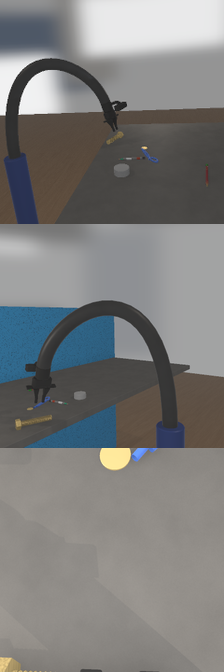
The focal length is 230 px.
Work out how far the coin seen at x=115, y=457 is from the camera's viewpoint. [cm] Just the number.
18.2
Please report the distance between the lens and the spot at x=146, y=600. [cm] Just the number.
17.1
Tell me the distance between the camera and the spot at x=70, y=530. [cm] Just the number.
17.9
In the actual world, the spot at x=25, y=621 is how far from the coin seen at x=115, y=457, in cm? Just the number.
14.4
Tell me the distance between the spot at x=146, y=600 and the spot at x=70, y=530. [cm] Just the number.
7.9
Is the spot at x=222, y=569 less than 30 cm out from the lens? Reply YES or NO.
YES
